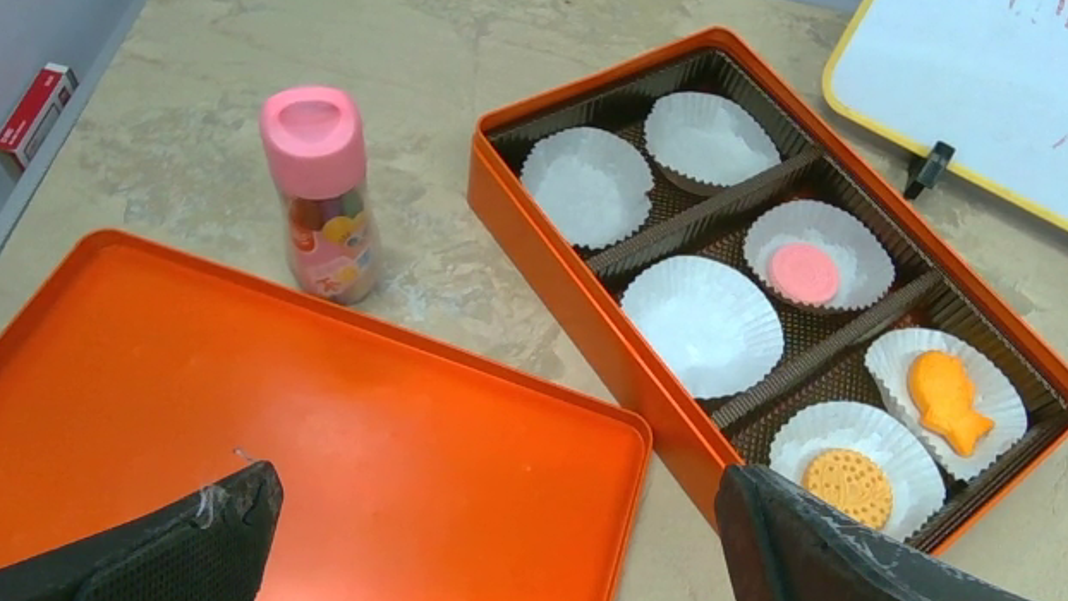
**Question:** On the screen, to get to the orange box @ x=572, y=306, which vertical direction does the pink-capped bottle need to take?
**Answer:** Down

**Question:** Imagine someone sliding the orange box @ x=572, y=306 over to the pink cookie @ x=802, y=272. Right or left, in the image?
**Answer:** Right

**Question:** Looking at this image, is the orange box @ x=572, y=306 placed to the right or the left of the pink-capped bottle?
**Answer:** Right

